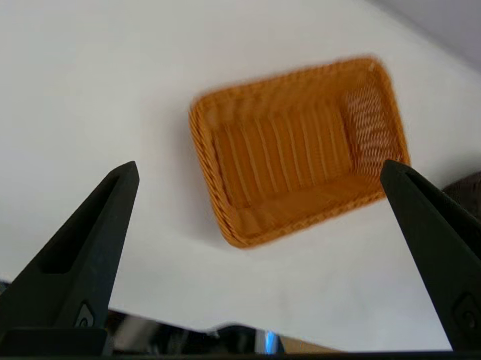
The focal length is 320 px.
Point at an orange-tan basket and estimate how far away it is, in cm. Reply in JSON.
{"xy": [297, 133], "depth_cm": 48.9}
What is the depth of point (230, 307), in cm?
47.2
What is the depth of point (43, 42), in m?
0.40
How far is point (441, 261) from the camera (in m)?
0.09
